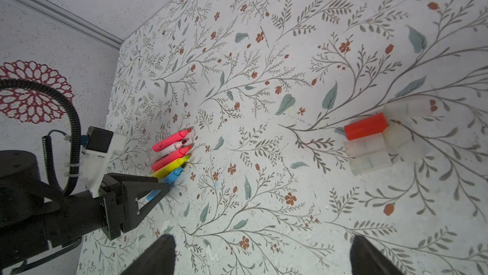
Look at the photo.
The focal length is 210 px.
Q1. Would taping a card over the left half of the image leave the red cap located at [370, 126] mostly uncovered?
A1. yes

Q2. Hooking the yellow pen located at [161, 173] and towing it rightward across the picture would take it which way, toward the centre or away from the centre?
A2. toward the centre

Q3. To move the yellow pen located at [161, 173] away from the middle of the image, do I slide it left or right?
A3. left

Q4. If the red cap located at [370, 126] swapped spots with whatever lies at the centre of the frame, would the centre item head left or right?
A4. right

